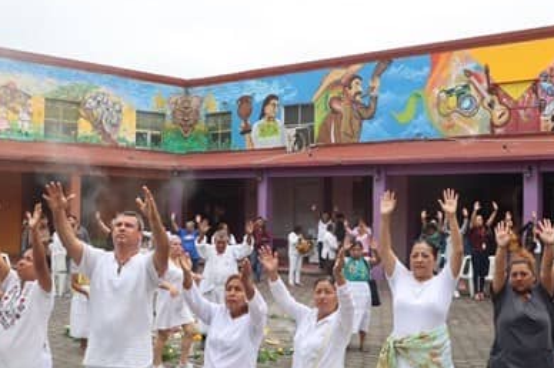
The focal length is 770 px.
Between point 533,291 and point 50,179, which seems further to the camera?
point 50,179

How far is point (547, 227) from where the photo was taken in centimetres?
537

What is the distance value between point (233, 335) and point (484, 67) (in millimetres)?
16910

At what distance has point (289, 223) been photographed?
1035 inches

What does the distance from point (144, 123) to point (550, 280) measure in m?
22.7

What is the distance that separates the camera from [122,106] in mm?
26319

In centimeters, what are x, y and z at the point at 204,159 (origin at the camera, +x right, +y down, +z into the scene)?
(-247, -86, 2631)

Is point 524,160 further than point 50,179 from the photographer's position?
No

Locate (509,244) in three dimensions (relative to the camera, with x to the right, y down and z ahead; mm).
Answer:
(1619, 424, 5430)

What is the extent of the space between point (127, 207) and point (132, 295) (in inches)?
907

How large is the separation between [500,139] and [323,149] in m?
5.42

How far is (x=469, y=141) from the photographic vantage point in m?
20.3

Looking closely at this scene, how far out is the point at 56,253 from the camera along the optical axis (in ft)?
49.0

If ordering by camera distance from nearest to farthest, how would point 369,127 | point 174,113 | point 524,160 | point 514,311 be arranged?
point 514,311 < point 524,160 < point 369,127 < point 174,113

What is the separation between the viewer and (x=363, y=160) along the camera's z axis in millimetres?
20012

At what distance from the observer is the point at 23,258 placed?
5240 millimetres

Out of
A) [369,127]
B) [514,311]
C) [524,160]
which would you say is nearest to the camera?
[514,311]

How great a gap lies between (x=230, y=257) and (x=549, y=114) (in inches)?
457

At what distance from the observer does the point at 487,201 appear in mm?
23497

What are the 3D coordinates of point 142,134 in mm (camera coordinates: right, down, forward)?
(-4753, -1736, 26994)

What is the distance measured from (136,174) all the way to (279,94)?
533cm

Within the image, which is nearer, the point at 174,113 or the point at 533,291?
the point at 533,291

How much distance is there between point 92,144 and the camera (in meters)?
25.3
